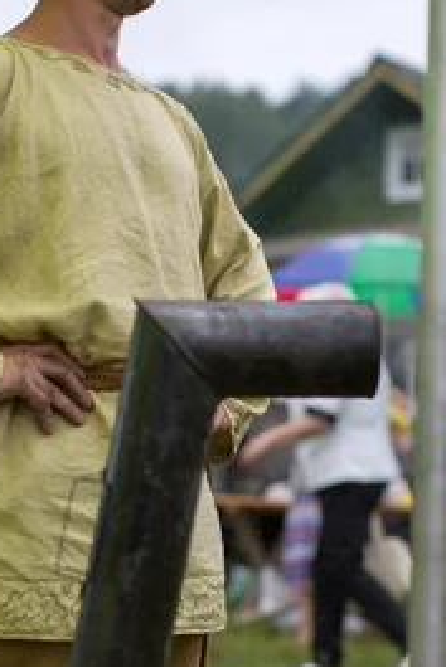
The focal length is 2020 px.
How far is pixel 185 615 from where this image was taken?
2820 millimetres

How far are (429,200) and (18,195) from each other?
0.86m

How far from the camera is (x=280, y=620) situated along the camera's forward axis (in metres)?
12.6

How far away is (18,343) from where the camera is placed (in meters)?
2.79

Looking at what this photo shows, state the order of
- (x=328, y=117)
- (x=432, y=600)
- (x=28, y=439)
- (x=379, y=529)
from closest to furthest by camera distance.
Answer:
1. (x=432, y=600)
2. (x=28, y=439)
3. (x=379, y=529)
4. (x=328, y=117)

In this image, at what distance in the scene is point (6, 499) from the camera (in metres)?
2.75

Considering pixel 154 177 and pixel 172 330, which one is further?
pixel 154 177

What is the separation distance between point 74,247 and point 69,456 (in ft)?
0.95

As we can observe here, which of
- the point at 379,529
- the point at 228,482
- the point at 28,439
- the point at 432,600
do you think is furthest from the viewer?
the point at 228,482

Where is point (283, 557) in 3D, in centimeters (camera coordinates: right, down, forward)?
(37, 136, 1222)

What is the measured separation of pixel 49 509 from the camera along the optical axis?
8.99 feet

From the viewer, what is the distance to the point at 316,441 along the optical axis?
932 cm

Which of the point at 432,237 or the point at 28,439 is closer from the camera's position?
the point at 432,237

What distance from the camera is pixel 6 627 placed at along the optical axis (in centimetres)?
270

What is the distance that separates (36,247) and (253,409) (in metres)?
0.48

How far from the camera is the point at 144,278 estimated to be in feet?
9.29

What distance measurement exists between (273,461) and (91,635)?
40.0 feet

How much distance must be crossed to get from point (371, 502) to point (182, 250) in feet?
21.0

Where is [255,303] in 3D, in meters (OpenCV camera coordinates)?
(0.04, -0.03, 2.23)

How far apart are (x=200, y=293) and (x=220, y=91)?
8.44ft

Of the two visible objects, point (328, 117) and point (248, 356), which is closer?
point (248, 356)

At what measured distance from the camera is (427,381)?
2092 millimetres

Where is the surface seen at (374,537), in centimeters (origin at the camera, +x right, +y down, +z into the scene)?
(77, 104, 1029)
